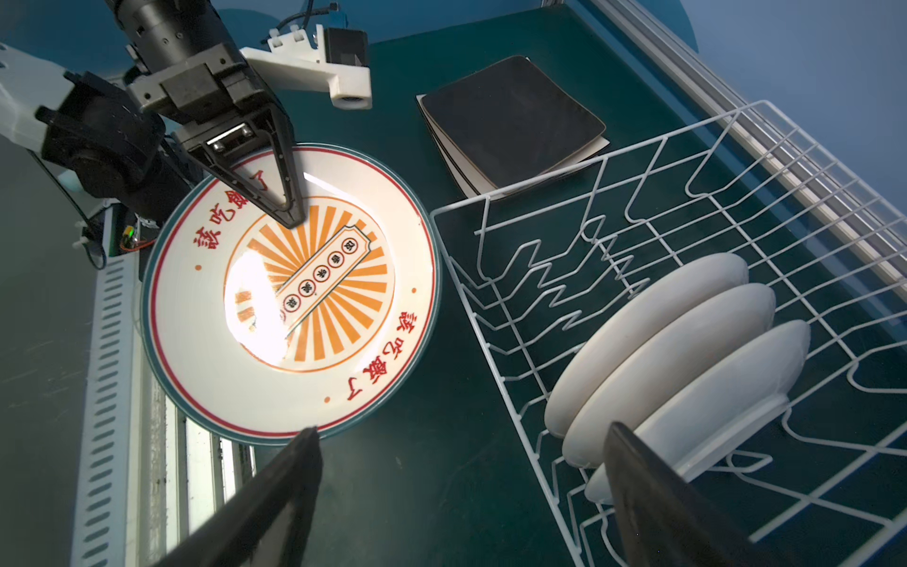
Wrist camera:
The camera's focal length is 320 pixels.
1. Find the distance between the round white plate at (288,322) and the camera.
A: 5.6 inches B: 8.9 inches
B: 8.9 inches
2. Sideways adjustment for the round white plate at (288,322)?
A: left by 4.6 inches B: right by 4.6 inches
A: left by 4.6 inches
